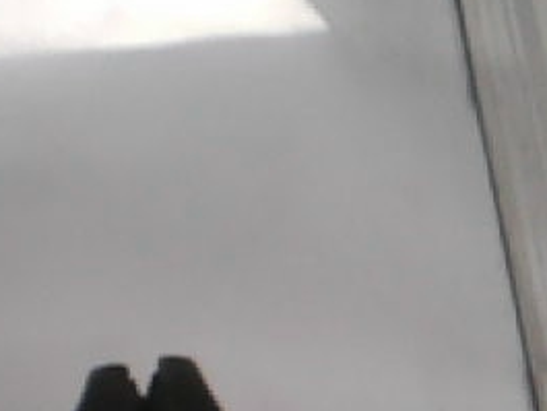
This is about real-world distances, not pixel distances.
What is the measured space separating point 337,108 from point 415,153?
0.051 ft

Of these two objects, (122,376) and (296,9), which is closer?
(122,376)

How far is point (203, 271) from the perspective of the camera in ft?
0.556

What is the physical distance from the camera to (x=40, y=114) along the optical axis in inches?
6.82

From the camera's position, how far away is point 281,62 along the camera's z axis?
0.182 meters

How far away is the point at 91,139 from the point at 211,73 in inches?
0.98

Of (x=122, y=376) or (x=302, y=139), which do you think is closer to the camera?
(x=122, y=376)

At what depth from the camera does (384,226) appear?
0.175 m

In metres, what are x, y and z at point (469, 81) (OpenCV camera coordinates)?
(0.034, -0.022, 0.184)

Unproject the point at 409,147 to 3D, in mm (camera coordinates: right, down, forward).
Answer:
(23, -10, 180)

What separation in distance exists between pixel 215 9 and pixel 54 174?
4.2 centimetres

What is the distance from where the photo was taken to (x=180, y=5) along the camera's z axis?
0.594 ft

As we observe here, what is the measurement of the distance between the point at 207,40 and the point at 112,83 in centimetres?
1.9

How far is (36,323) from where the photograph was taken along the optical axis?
16.5 cm

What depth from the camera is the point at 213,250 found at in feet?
0.560

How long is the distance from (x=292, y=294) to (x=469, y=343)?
1.16 inches

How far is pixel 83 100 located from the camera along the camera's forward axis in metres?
0.175

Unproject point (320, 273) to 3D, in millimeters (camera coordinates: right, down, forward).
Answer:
(8, 11, 172)

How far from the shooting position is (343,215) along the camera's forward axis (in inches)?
6.90

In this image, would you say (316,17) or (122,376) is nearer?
(122,376)
